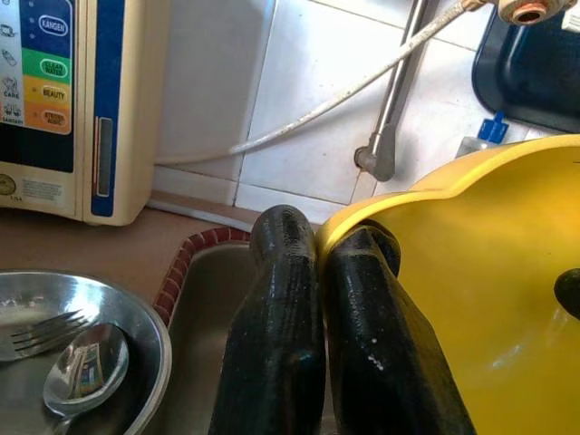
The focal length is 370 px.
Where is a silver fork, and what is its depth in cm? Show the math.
Pixel: (23, 342)
Edges: (39, 322), (46, 350)
Size in pixels = √((46 - 39)² + (350 - 322)²) = 29 px
Real size ≈ 1.7 cm
Depth = focal length × real size / size in pixels = 370 × 1.7 / 29 = 21.7 cm
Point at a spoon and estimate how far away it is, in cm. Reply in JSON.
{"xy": [89, 369], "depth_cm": 19.7}
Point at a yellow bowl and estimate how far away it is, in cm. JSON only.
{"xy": [486, 230], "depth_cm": 15.3}
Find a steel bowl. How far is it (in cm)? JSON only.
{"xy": [33, 294], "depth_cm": 22.3}
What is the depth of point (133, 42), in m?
0.277
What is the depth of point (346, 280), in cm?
7.0
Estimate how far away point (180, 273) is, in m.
0.337
